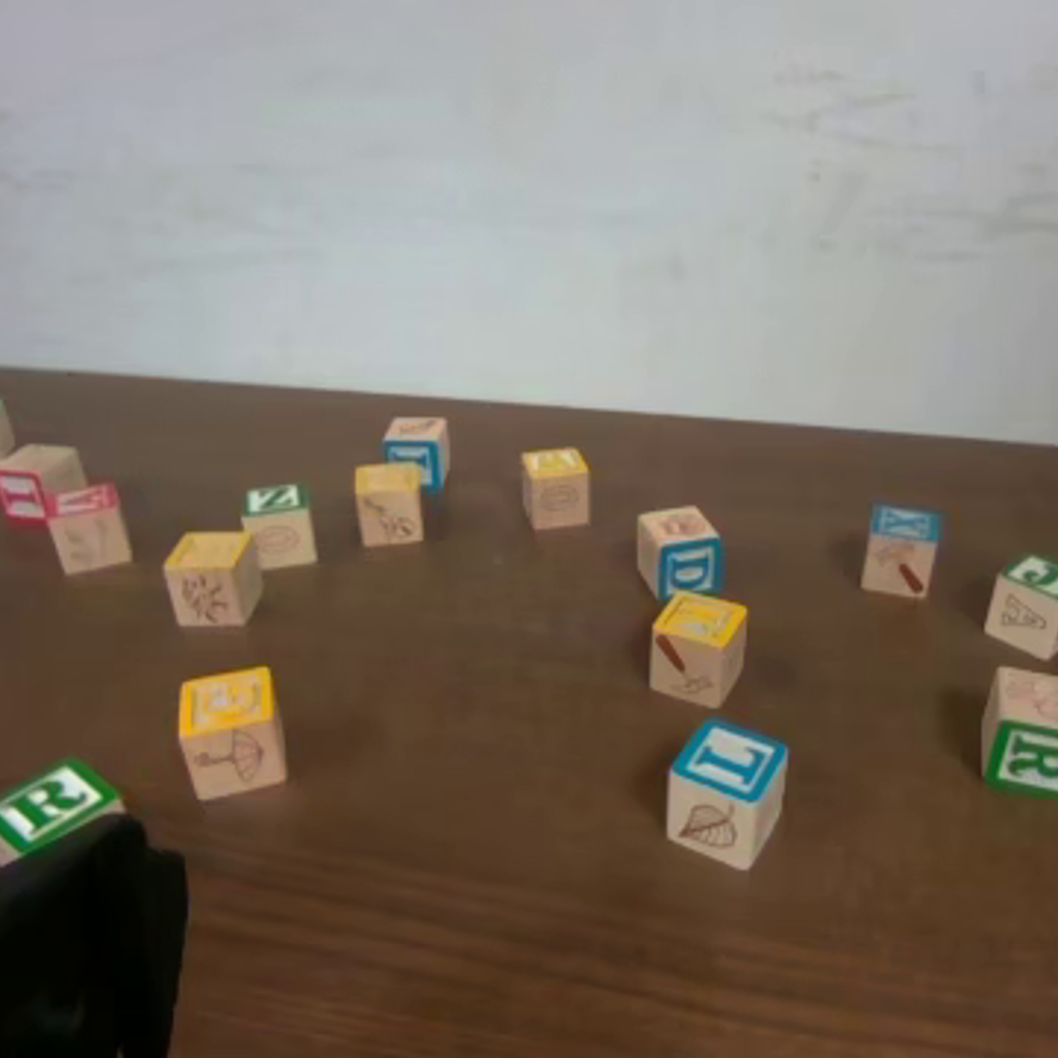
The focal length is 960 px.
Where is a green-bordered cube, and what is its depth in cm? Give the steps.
Location: (1033, 753)
Endpoints: (1027, 793), (1046, 677)
Size in pixels = √((1046 − 1027)² + (793 − 677)²) = 118 px
Actual size ≈ 4.2 cm
Depth = focal length × actual size / size in pixels = 960 × 4.2 / 118 = 34.2 cm
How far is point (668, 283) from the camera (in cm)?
59.2
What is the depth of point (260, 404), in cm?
64.3
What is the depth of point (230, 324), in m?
0.654
